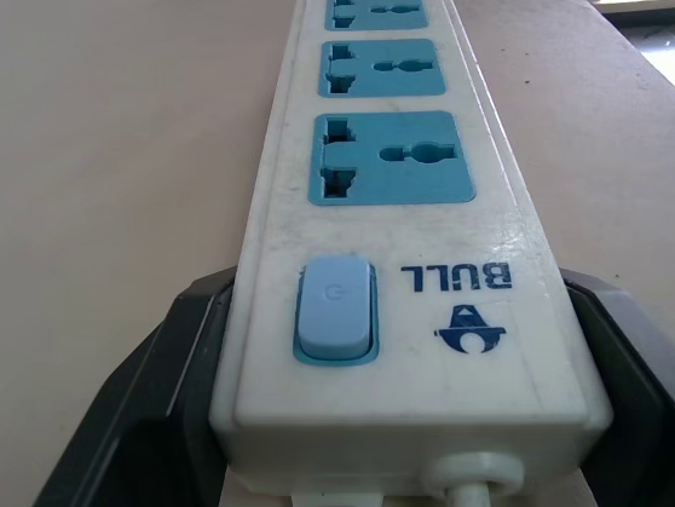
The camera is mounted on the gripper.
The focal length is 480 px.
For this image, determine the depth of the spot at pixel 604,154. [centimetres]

~14 cm.

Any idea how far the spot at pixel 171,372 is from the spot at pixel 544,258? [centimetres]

~6 cm.

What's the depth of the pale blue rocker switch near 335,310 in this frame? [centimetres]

~7 cm.

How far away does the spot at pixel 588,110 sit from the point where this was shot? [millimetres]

~160 mm.

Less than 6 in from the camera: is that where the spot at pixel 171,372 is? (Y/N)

Y.

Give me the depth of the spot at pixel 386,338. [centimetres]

~7 cm.

